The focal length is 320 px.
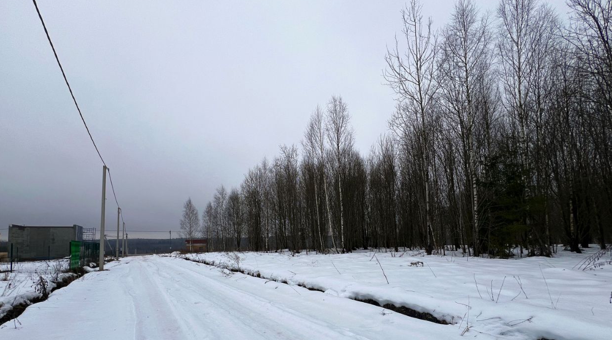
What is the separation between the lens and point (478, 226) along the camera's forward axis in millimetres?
12017

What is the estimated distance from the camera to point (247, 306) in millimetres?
6189

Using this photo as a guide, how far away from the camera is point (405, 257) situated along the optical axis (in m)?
12.3

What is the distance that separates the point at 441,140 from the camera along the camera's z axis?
15.6 metres

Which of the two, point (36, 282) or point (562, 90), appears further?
point (562, 90)

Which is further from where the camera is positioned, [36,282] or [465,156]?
[465,156]

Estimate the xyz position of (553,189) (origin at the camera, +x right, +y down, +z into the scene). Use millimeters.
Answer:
(11839, 913, 15089)

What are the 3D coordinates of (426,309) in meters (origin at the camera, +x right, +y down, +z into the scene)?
(1.80, 2.09, 4.74)

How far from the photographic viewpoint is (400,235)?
83.8 feet

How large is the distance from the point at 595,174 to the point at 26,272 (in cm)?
2930

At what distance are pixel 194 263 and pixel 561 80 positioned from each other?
22480mm

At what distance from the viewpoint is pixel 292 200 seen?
26111mm

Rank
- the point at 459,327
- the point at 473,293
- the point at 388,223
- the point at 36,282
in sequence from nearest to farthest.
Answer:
the point at 459,327, the point at 473,293, the point at 36,282, the point at 388,223

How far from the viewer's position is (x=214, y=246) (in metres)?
60.2

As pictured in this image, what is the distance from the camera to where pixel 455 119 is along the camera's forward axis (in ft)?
45.8

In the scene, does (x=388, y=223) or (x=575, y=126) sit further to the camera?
(x=388, y=223)

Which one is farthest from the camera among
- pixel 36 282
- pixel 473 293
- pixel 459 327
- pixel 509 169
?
pixel 509 169

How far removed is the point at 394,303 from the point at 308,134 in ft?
63.8

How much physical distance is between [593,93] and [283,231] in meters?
25.0

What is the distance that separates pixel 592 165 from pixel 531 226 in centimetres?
826

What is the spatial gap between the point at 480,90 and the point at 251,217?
94.1 ft

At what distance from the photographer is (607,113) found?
32.3 feet

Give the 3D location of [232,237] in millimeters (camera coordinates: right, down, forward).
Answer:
(-11150, 10182, 48247)
